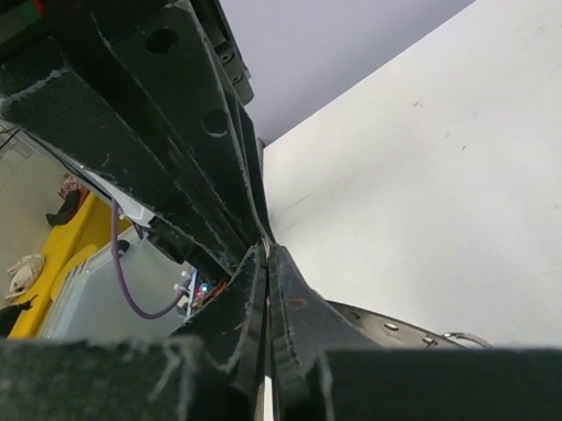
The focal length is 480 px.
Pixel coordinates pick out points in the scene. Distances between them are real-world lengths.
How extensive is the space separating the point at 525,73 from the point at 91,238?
2.78m

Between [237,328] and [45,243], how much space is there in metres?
3.46

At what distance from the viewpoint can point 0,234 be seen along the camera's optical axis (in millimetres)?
2951

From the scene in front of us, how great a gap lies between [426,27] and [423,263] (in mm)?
470

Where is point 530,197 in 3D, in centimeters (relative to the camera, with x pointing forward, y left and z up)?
(40.7, -21.2, 1.1)

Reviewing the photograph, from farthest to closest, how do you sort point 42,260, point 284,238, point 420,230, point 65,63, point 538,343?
1. point 42,260
2. point 284,238
3. point 420,230
4. point 538,343
5. point 65,63

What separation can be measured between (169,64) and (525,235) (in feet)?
1.16

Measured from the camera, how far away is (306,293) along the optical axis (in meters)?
0.10

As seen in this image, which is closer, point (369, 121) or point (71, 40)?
point (71, 40)

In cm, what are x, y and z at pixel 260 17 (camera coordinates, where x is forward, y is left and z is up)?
(73.0, 3.3, 30.1)

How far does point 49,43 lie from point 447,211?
41.2 centimetres

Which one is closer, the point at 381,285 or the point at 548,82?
the point at 381,285

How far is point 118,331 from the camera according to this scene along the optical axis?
74.0 centimetres

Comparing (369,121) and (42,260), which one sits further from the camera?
(42,260)

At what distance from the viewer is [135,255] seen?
2.933ft

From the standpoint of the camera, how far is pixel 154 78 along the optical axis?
123mm

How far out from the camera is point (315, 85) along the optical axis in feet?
2.64

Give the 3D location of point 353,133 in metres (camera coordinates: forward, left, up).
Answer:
(0.668, -0.102, 0.108)

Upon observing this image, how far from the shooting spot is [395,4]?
72.3 centimetres

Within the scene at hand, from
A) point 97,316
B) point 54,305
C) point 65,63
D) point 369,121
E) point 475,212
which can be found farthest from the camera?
point 54,305

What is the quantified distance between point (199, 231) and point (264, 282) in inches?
2.16

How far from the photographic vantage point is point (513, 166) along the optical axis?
440 mm

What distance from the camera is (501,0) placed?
2.109 feet
